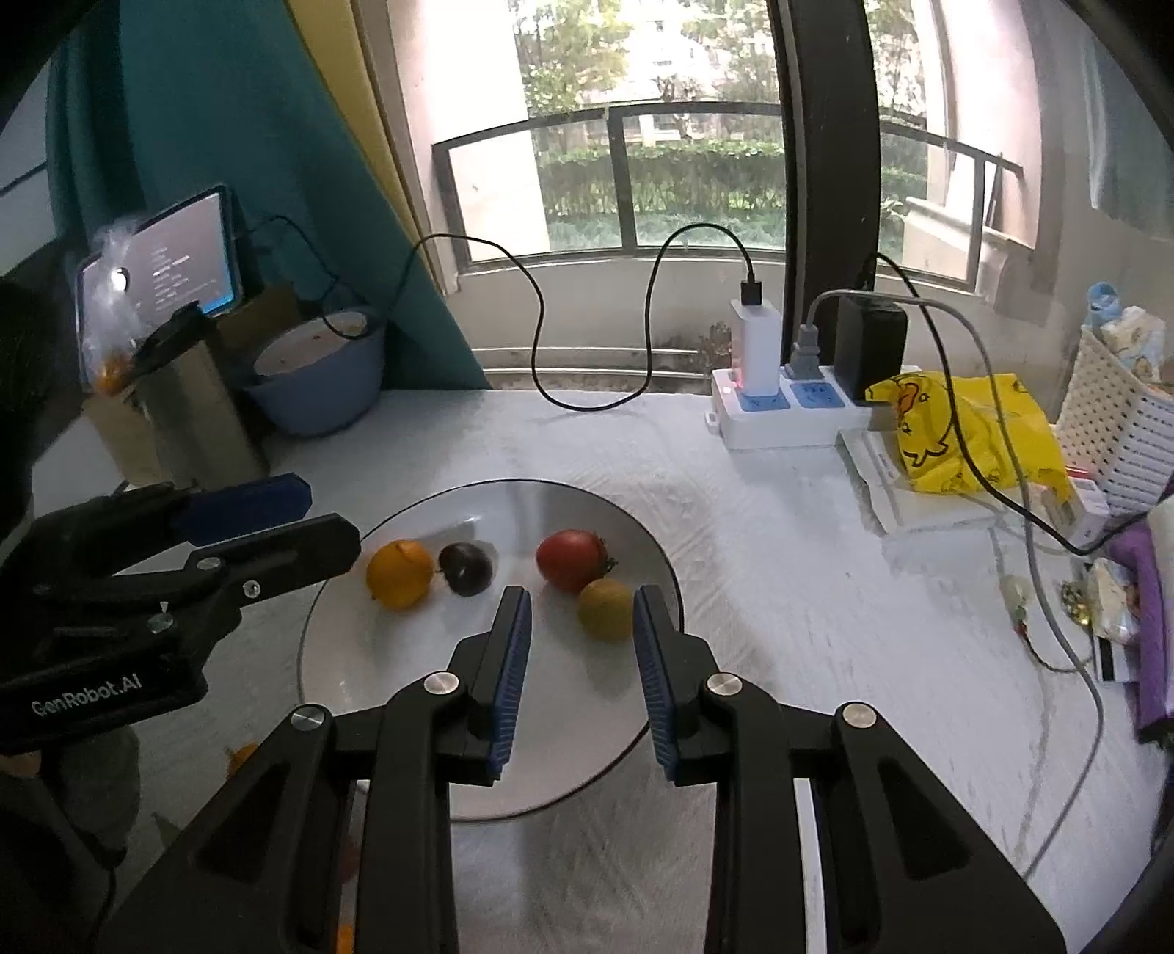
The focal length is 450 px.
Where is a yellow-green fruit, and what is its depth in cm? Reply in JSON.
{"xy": [605, 610], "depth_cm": 18.1}
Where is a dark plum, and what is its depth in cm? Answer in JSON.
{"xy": [467, 570], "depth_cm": 20.6}
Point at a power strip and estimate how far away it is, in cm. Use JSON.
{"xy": [778, 412], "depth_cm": 27.0}
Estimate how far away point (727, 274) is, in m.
1.515
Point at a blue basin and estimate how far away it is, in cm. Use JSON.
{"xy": [322, 380], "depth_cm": 32.2}
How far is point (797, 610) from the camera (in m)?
0.189
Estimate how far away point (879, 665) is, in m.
0.156
